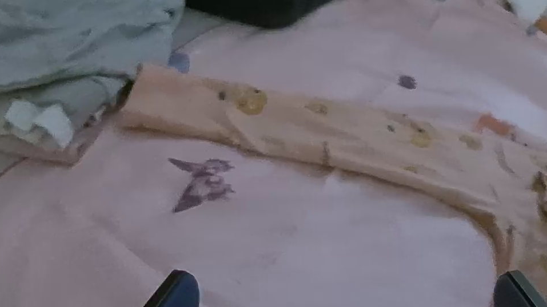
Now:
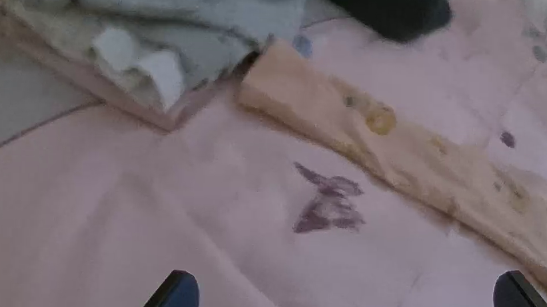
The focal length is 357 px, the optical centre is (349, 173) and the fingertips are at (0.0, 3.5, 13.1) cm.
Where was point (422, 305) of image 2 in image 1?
[299, 253]
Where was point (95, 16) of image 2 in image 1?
[6, 96]
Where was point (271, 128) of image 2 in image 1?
[150, 138]
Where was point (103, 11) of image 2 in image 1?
[8, 92]
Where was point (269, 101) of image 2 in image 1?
[144, 117]
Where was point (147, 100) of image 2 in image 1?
[50, 146]
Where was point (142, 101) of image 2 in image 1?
[48, 149]
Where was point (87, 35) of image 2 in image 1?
[1, 113]
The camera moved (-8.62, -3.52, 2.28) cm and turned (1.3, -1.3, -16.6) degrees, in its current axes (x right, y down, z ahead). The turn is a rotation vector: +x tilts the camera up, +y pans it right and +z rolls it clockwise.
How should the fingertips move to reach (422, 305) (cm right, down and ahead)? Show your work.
In image 1: (299, 253)
Lens distortion: small
Corrected for the turn = (299, 253) rotated by (-1.3, 1.3, 16.6) degrees = (285, 245)
Disparity in x = 285 - 422 = -137 px
Pixels from centre = 285 - 349 = -64 px
Depth = (focal length * move right - pixels from centre * move ahead) / disparity = (357 * (-8.62) - (-64) * 2.28) / (-137) = (-3077.34 - (-145.92)) / (-137) = -2931.42 / (-137) = 21.4 cm
Right of the camera ~ 4.6 cm
Down from the camera ~ 8.5 cm
Offset = (right, down, depth) - fingertips = (4.6, 8.5, 21.4) - (0.0, 3.5, 13.1) = (4.6, 5.0, 8.3) cm
Between the fingers? no
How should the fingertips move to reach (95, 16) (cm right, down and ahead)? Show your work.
In image 1: (6, 96)
Lens distortion: too large to triangulate
Estimated depth ~ 16.0 cm
Right of the camera ~ -15.5 cm
Down from the camera ~ -9.6 cm
Offset = (right, down, depth) - fingertips = (-15.5, -9.6, 16.0) - (0.0, 3.5, 13.1) = (-15.5, -13.1, 2.9) cm
Between the fingers? no
